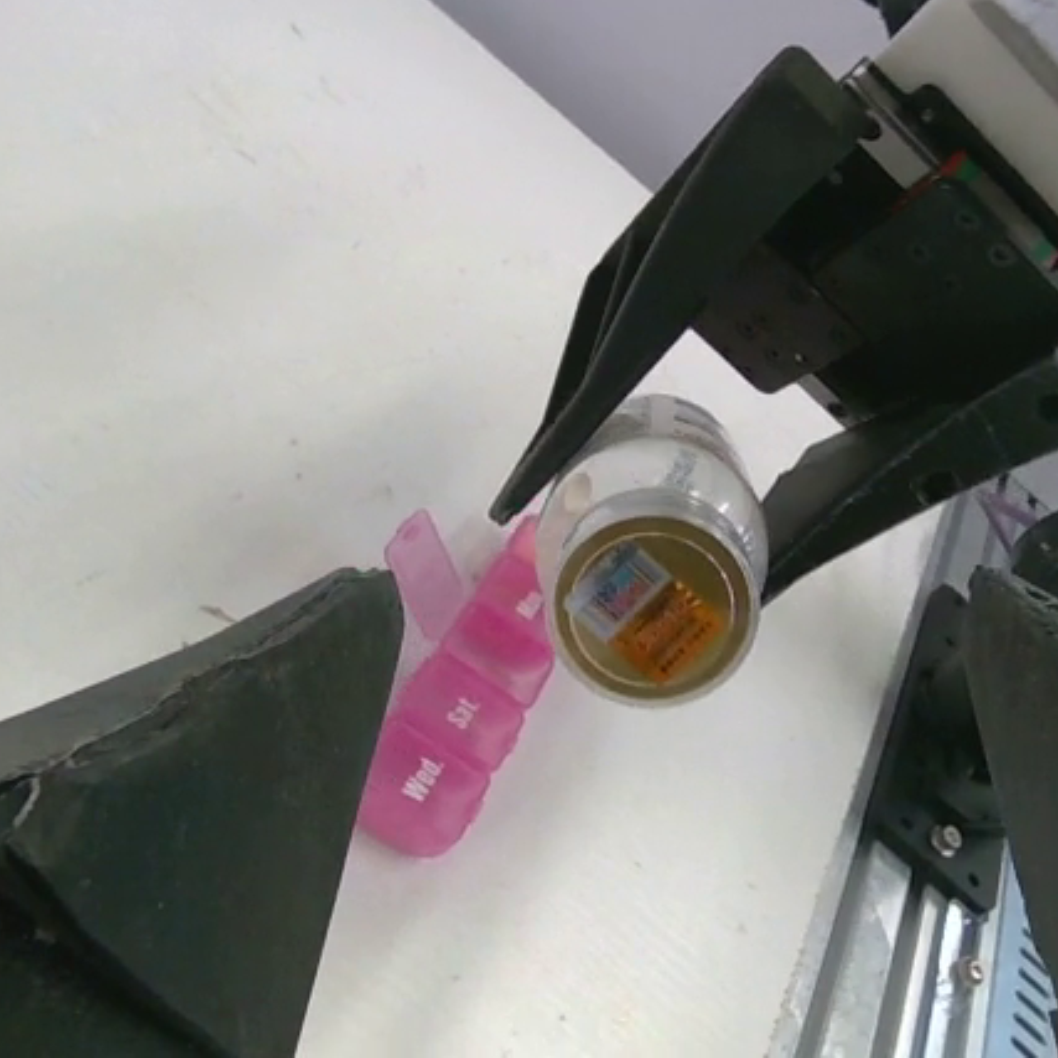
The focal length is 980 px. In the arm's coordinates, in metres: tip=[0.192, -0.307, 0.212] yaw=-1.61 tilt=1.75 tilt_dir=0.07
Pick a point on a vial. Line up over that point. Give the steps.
Vial: pixel (650, 531)
Where the gripper would land: (287, 1026)
Error right in the image ≈ 0.001 m
Error up in the image ≈ 0.023 m
Image right, in the arm's axes = (cos(yaw), sin(yaw)) = (cos(-1.61), sin(-1.61)) = (-0.039, -0.999)
Image up, in the arm's axes = (-sin(yaw), cos(yaw)) = (0.999, -0.039)
Move = error right · image right + error up · image up = 0.001 · (-0.039, -0.999) + 0.023 · (0.999, -0.039) = (0.023, -0.002) m
Target = tip + move = (0.192, -0.307) + (0.023, -0.002) = (0.215, -0.309) m
Length of the move = √(0.023² + (-0.002)²) = 0.023 m
Lined up before moving (within 0.02 m)? 0.023 ≥ 0.02, so no
